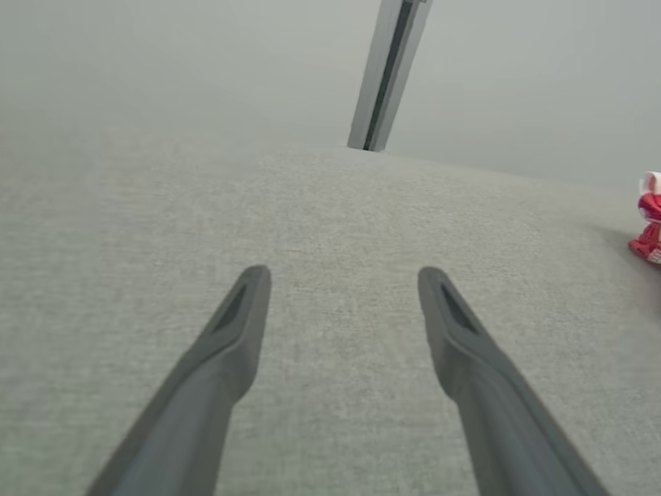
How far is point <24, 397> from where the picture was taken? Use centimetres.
About 12.9cm.

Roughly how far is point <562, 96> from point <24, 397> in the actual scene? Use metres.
About 0.781m.

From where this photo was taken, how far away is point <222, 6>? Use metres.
About 0.518m.

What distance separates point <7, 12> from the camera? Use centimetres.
About 49.3cm.

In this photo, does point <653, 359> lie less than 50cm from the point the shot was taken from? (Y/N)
Y.

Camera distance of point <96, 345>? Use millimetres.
About 147mm.

